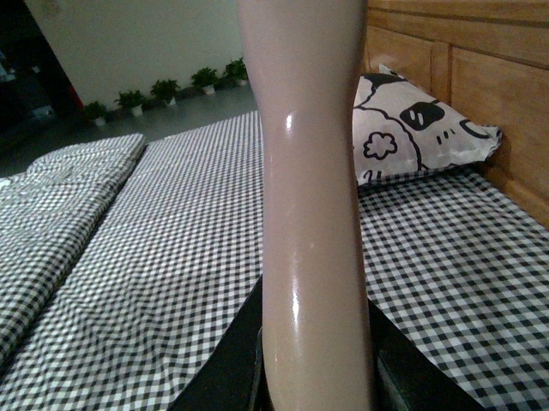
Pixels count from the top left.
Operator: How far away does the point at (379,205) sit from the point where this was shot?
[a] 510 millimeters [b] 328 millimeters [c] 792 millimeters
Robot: c
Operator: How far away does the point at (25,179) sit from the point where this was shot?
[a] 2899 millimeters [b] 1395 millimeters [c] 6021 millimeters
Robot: b
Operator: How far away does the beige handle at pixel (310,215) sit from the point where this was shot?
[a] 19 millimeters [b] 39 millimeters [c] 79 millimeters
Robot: c
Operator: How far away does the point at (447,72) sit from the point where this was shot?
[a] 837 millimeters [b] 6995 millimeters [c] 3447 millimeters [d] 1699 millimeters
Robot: a
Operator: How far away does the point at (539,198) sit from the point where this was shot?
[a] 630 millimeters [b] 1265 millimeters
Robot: a
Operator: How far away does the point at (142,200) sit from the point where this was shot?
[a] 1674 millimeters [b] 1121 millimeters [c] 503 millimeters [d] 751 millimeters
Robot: b
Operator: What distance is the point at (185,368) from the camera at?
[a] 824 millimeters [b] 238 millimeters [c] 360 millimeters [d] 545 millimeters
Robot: d
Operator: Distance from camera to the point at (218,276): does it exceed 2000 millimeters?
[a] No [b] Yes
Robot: a
